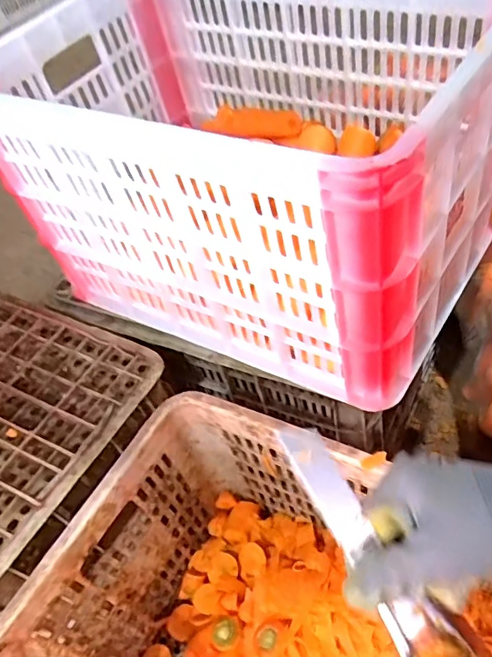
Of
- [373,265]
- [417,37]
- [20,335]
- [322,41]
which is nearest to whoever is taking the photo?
[373,265]

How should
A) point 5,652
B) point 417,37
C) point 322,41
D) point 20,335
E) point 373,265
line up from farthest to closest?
point 20,335 > point 322,41 > point 417,37 > point 5,652 > point 373,265

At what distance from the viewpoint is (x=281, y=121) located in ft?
2.371

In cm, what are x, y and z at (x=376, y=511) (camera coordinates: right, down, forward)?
(7.2, 10.2, 28.0)

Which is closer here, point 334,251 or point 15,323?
point 334,251

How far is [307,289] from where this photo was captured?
492 millimetres

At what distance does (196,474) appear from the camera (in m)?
0.687

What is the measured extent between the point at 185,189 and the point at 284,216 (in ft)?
0.331

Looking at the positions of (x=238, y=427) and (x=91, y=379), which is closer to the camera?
(x=238, y=427)

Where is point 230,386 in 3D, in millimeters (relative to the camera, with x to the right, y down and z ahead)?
(-19, 80, 718)

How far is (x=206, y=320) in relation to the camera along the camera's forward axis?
0.642m

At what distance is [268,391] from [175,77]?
0.468 m

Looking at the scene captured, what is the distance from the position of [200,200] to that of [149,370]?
0.242 meters

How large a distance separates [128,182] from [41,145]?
0.099 metres

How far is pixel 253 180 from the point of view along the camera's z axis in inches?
17.17

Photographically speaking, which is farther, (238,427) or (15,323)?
(15,323)

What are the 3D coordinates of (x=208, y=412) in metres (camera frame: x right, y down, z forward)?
(-0.042, 0.097, 0.604)

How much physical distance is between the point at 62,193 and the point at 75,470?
29.4cm

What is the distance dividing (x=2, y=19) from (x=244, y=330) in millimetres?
2016

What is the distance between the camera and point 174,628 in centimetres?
67.2

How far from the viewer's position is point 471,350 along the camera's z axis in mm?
840

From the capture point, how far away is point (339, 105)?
2.326ft

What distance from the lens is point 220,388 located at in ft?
2.429
